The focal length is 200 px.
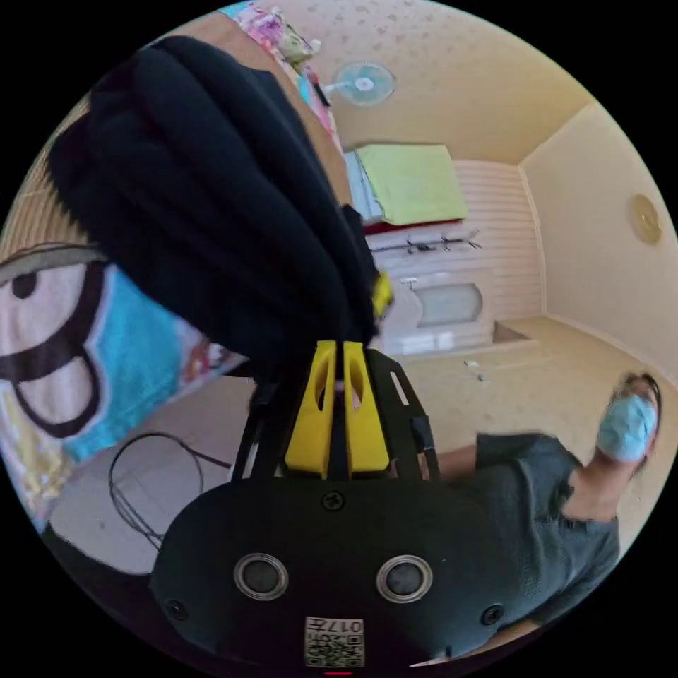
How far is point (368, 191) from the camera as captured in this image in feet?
4.920

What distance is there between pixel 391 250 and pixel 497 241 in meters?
1.283

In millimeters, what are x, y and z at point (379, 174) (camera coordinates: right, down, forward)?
(345, -1596, 1413)

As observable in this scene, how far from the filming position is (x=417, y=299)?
2120 mm

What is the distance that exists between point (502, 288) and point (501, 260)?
33.8 cm

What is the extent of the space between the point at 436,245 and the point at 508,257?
0.953 meters

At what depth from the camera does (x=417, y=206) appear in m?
1.527

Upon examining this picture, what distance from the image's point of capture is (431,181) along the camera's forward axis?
1404mm

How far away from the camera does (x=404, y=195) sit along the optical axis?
148.8 cm

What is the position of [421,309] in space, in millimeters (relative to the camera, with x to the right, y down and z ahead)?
(908, -424, 2167)

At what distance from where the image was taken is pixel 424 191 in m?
1.454

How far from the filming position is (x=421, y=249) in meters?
1.871

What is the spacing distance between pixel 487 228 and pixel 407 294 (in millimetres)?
1251

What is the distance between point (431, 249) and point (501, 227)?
37.92 inches

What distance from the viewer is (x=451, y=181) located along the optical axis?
4.504 feet

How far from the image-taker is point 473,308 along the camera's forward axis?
203.2cm

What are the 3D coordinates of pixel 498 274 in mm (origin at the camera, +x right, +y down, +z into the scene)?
(1818, -841, 1808)
